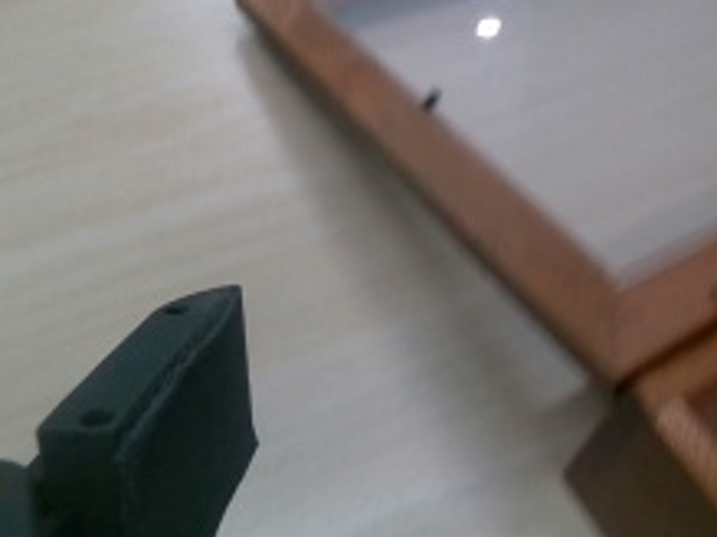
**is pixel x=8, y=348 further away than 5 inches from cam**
yes

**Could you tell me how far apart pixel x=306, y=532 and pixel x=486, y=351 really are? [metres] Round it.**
Around 0.07 metres.

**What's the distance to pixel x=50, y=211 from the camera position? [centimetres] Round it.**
The camera is 21 centimetres from pixel x=50, y=211.

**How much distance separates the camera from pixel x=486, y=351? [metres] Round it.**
Maybe 0.19 metres.

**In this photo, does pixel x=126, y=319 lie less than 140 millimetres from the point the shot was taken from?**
no

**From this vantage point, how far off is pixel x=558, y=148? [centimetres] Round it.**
Looks like 23 centimetres.

